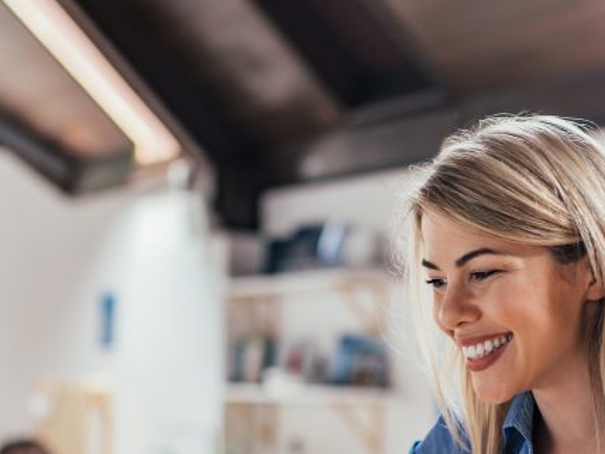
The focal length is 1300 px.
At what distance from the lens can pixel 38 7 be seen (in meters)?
6.27

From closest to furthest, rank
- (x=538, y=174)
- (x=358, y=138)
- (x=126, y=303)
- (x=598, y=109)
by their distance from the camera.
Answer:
(x=538, y=174) < (x=598, y=109) < (x=358, y=138) < (x=126, y=303)

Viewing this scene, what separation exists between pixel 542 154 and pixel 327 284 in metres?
3.64

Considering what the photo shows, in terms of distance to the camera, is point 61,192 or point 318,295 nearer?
point 318,295

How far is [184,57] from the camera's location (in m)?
5.85

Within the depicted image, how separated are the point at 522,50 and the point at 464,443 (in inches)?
112

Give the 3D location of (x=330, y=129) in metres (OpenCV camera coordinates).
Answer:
(0.12, -0.41, 5.51)

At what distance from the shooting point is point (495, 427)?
66.3 inches

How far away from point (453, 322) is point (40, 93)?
18.7 feet

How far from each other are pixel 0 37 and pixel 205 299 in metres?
1.71

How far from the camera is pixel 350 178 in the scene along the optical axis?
17.9 ft

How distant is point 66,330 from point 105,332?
508 millimetres

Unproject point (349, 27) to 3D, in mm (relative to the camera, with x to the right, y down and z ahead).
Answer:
(187, -787, 5207)

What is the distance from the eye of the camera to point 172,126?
5.90 m

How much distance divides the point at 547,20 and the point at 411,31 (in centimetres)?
58

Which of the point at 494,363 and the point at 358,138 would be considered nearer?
the point at 494,363

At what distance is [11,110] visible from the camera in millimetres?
7321

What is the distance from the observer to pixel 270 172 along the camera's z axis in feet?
19.7

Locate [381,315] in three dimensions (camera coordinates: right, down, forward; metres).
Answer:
(0.32, 0.35, 5.21)

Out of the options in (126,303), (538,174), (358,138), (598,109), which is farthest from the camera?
(126,303)

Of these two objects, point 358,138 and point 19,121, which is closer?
point 358,138

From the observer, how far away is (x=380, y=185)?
5.27 m

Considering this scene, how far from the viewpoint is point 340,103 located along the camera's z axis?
530 centimetres
